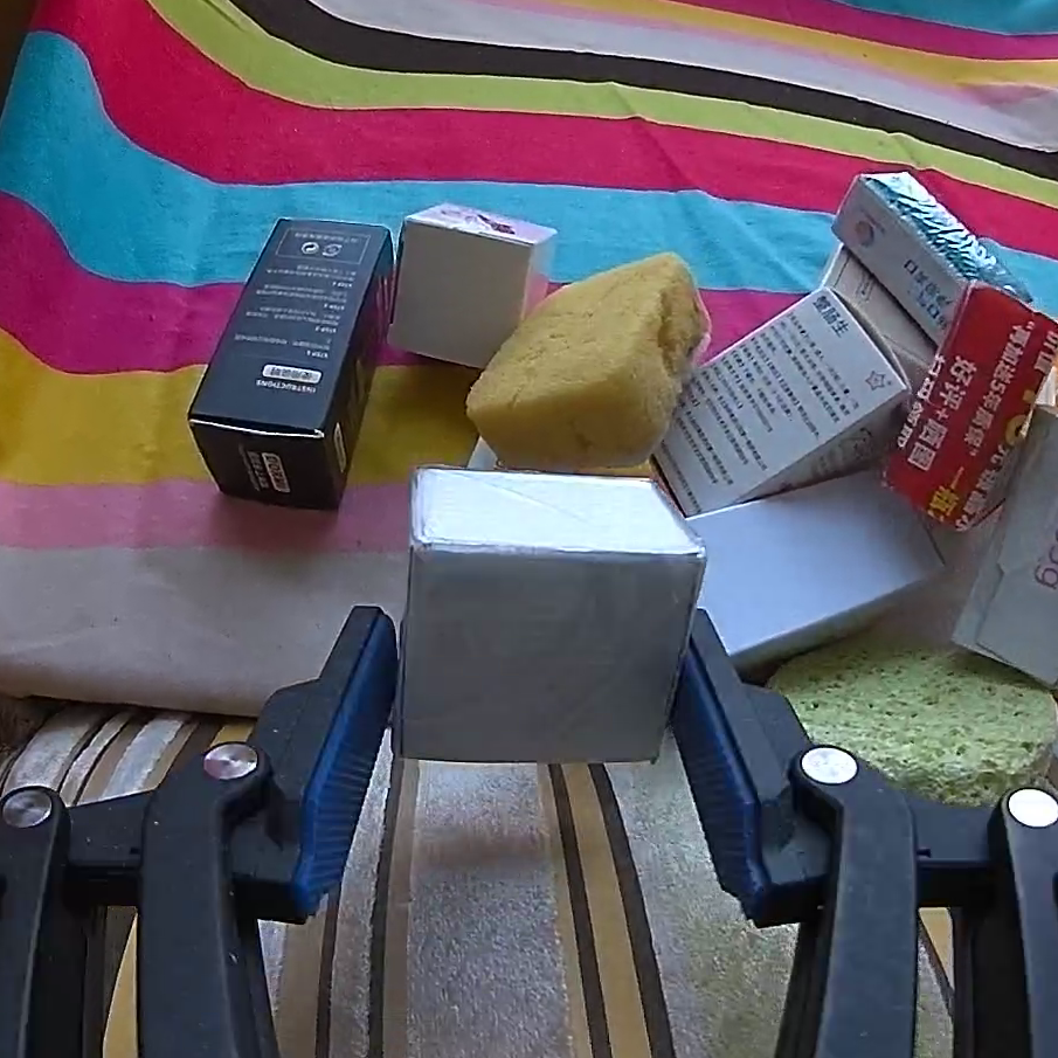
How far off is the striped plush cushion @ (527, 960) from the green sponge @ (949, 723)? Answer: 0.105m
I'm wondering whether the small grey box @ (553, 590) is less wide than 0.1m. Answer: yep
Can you estimate how far the red packet @ (969, 412) is from the small grey box @ (553, 590)? Answer: 0.113m
Distance from camera: which is greater, the striped plush cushion @ (527, 960) or the yellow sponge @ (580, 391)? Answer: the yellow sponge
how far is it the yellow sponge @ (580, 391) to the striped cloth @ (638, 36) Answer: 0.372m
